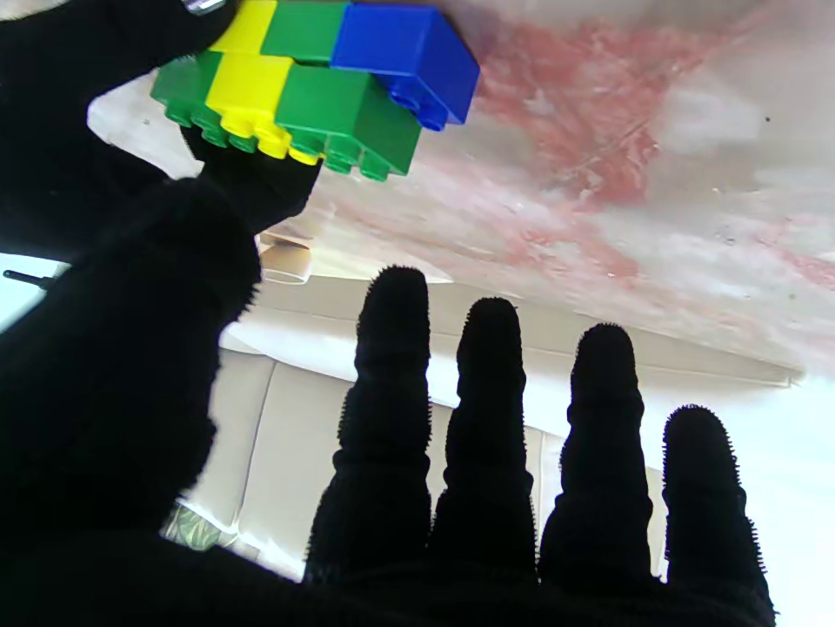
Would pushing the yellow brick @ column 243, row 97 to the right, as seen from the camera, move it toward the blue brick @ column 398, row 44? yes
Scanning the picture left to right like English text, which would you reach first, the yellow brick @ column 243, row 97 or the blue brick @ column 398, row 44? the yellow brick
